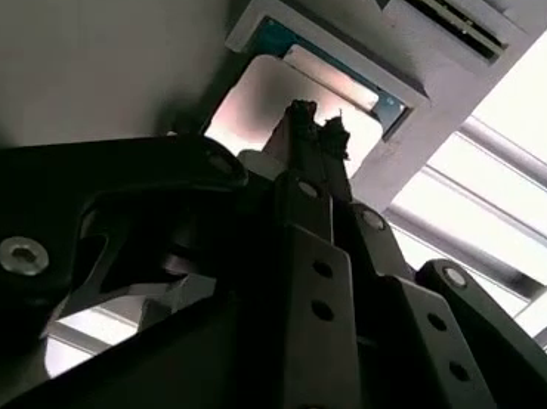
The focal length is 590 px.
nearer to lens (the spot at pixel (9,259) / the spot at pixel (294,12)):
the spot at pixel (9,259)
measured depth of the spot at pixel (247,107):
162 mm
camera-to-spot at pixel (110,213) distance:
96 mm
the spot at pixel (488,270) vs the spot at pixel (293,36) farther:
the spot at pixel (488,270)
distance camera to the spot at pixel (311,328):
79 mm
